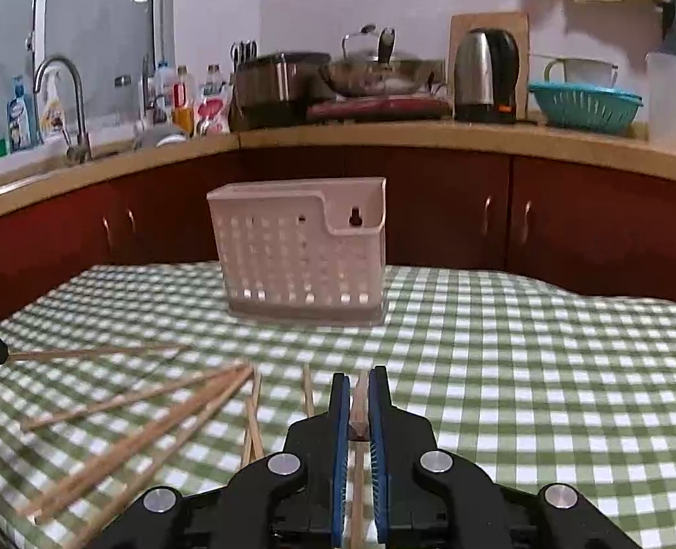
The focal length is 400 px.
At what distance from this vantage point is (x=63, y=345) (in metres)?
0.417

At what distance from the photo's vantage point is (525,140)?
56.1 cm

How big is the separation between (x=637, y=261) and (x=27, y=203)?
1121 millimetres

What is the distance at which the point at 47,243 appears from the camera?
0.685 metres

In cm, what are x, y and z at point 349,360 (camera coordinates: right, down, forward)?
(1.0, 8.0, 36.9)

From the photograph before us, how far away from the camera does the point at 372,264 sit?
39.7cm

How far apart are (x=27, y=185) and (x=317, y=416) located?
847mm

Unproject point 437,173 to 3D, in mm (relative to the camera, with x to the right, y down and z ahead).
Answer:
(180, -186, 702)

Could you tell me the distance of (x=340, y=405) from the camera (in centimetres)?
10.4

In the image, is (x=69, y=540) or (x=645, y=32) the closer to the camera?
(x=69, y=540)

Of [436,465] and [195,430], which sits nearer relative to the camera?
[436,465]

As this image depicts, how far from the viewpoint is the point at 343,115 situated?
0.919 m

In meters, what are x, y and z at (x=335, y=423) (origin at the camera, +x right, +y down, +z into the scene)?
(-0.001, 0.037, 0.096)

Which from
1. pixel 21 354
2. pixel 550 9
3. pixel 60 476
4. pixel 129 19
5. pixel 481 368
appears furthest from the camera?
pixel 129 19

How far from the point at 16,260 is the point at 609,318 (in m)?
1.013

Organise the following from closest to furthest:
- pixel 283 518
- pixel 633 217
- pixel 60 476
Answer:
1. pixel 283 518
2. pixel 60 476
3. pixel 633 217

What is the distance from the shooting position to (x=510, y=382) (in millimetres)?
313

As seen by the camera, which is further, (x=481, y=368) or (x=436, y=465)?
(x=481, y=368)

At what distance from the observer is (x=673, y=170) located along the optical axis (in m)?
0.415

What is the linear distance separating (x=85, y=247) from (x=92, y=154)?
0.565 metres

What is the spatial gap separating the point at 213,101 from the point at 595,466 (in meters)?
1.380

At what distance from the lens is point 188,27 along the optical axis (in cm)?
133.2
